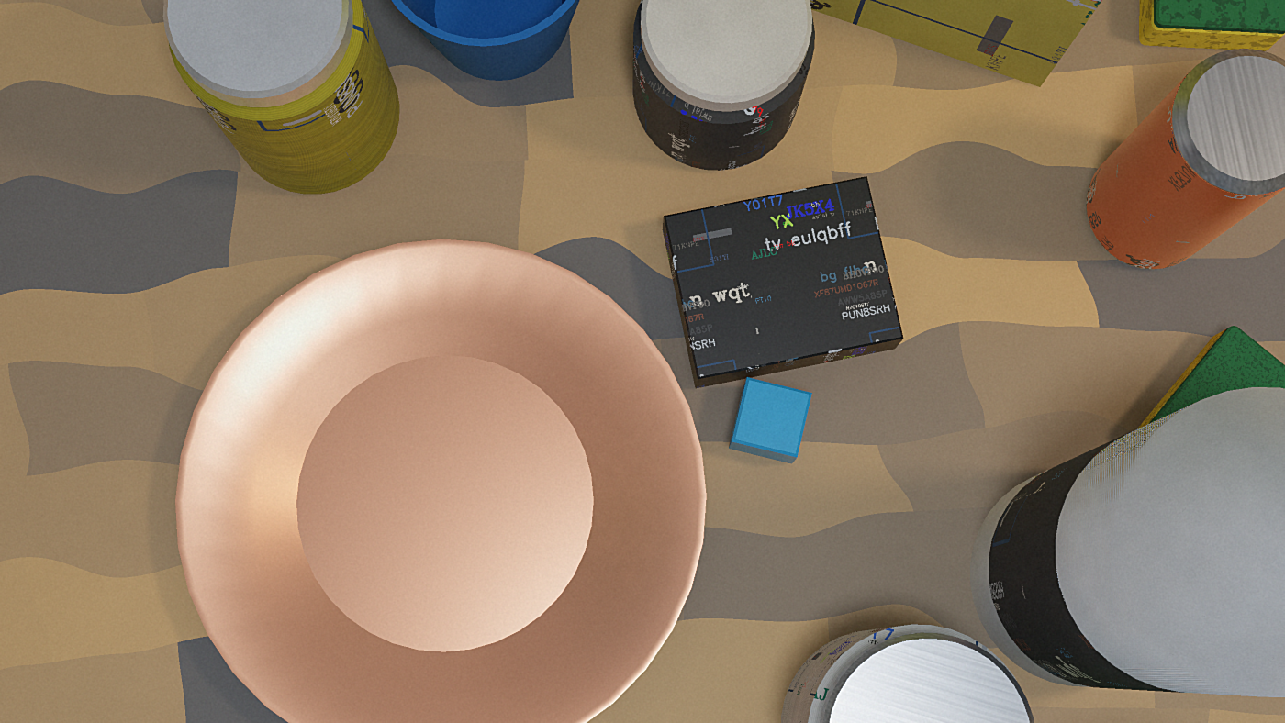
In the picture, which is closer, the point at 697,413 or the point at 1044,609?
the point at 1044,609

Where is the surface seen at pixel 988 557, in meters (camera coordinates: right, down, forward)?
(0.133, 0.075, 0.723)

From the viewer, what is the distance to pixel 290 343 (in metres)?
0.76

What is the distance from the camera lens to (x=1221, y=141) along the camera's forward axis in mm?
653

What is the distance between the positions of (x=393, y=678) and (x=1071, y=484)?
0.29 meters

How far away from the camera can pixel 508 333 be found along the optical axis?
76.8 cm

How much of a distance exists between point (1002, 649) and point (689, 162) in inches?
9.23

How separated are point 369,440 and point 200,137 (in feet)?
0.49

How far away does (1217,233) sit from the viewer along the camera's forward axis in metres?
0.72

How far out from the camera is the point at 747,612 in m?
0.76

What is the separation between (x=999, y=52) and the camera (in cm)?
77.3

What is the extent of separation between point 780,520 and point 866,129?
0.17 meters

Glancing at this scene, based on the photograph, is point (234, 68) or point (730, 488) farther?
point (730, 488)

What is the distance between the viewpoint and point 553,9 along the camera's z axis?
2.607 ft

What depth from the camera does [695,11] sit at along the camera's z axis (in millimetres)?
700

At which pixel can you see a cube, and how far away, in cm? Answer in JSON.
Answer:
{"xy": [770, 420], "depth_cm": 74.5}

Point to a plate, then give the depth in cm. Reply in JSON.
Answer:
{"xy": [441, 494], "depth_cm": 76.2}

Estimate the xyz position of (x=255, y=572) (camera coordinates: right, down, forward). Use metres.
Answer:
(-0.154, 0.084, 0.749)
